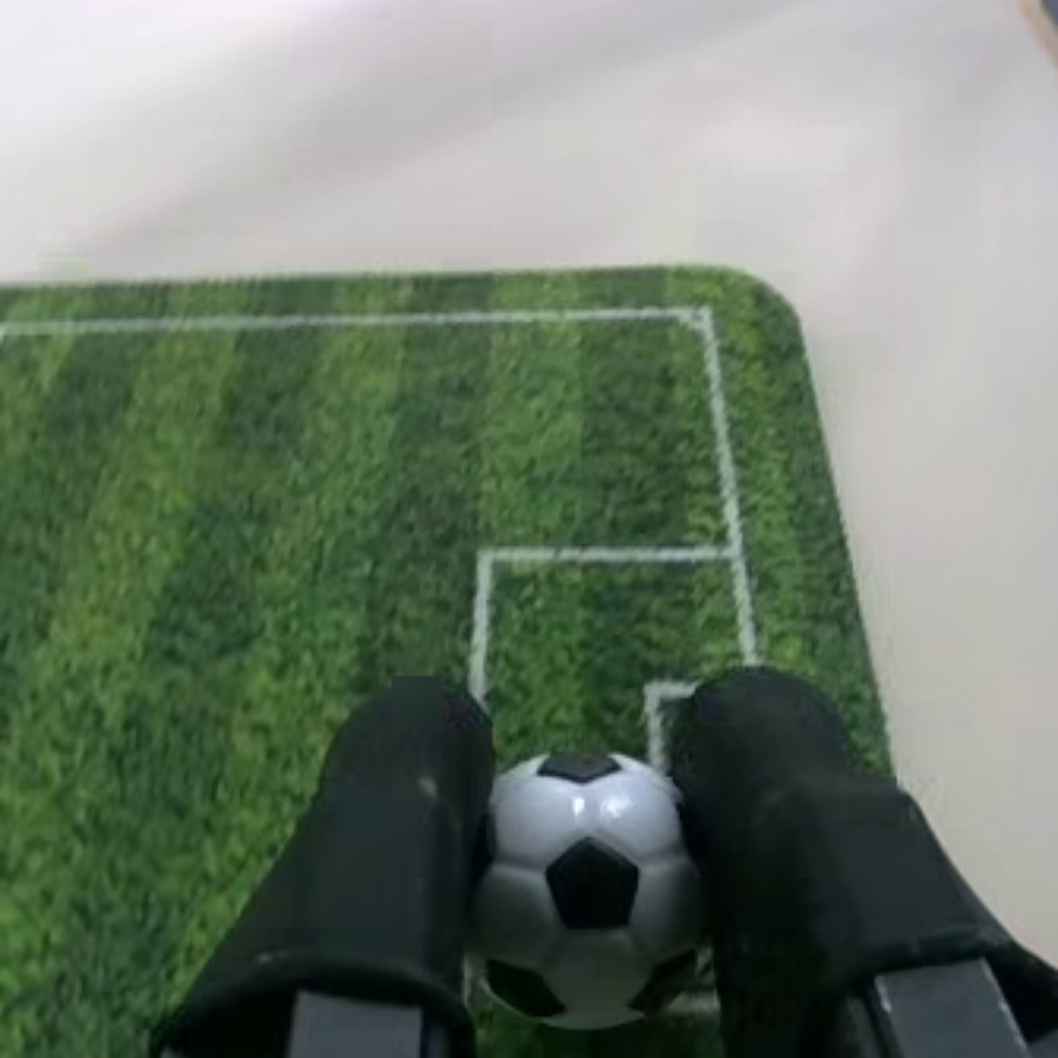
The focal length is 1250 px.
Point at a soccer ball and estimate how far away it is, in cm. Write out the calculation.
Pixel: (589, 911)
Edge pixels: (587, 756), (587, 1027)
Size in pixels = 1027 − 756 = 271 px
Physical size ≈ 2.1 cm
Distance from the camera = focal length × physical size / size in pixels = 1250 × 2.1 / 271 = 9.7 cm
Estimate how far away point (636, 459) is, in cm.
15.8
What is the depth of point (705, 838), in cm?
8.8
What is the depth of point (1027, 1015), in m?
0.064
